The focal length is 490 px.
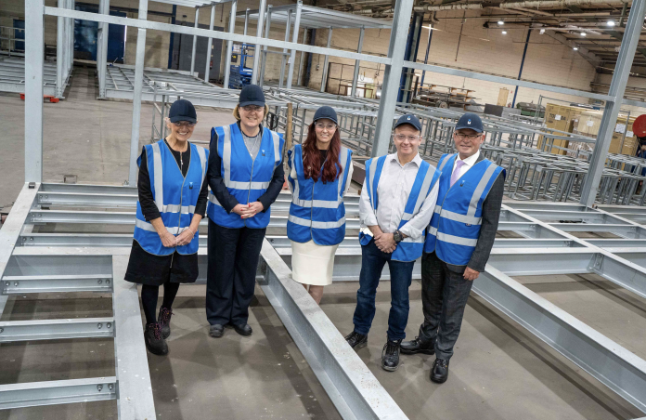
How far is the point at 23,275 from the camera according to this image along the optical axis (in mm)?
3158

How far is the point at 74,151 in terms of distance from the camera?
776 centimetres

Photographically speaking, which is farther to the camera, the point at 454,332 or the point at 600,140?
the point at 600,140

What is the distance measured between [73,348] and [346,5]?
73.1 ft

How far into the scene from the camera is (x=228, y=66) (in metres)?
14.6

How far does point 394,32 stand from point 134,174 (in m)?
3.04

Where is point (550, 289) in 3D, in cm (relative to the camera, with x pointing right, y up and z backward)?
(236, -82, -509)

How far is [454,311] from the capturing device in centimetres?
297

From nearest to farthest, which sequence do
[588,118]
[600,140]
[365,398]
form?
[365,398] < [600,140] < [588,118]

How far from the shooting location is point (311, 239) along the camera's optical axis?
10.1 ft

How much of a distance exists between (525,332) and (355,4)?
20021 mm

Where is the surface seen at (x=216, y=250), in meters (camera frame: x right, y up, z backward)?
(-0.66, -0.25, -3.05)

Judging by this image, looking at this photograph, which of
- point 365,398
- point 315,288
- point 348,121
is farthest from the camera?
point 348,121

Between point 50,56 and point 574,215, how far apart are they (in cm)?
1927

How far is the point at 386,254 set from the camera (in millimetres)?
2947

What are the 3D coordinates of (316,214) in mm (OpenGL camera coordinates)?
(-37, -26, -3010)

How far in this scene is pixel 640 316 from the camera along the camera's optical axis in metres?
4.78

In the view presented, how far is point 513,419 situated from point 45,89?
1252 cm

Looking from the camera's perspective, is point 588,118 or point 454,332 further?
point 588,118

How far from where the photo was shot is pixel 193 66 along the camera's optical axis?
690 inches

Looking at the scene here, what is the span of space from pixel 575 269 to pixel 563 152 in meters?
8.78

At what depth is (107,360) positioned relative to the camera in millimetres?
3000

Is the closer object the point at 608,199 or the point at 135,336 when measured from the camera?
the point at 135,336
